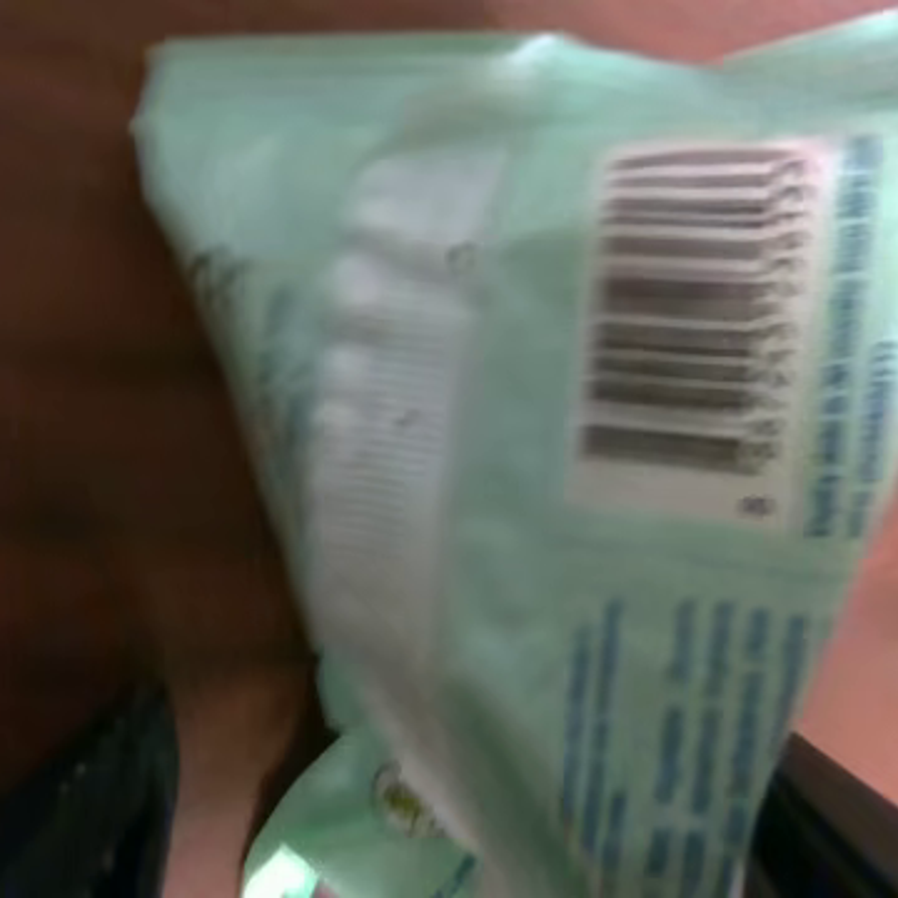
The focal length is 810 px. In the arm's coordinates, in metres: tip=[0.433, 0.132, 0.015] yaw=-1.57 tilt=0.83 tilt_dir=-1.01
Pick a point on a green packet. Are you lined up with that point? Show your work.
Green packet: pixel (604, 550)
Going straight down, the gripper lands at: (287, 696)
Error right in the image ≈ -0.006 m (measured in the arm's xy plane; from this camera angle, the point appears right of the landing spot)
Error up in the image ≈ 0.027 m
Image right, in the arm's axes = (cos(yaw), sin(yaw)) = (cos(-1.57), sin(-1.57)) = (0.001, -1.000)
Image up, in the arm's axes = (-sin(yaw), cos(yaw)) = (1.000, 0.001)
Move = error right × image right + error up × image up = -0.006 × (0.001, -1.000) + 0.027 × (1.000, 0.001) = (0.027, 0.006) m
Target = tip + move = (0.433, 0.132) + (0.027, 0.006) = (0.460, 0.138) m
Length of the move = √(0.027² + 0.006²) = 0.028 m
Lined up (within 0.02 m)? 0.028 ≥ 0.02, so no
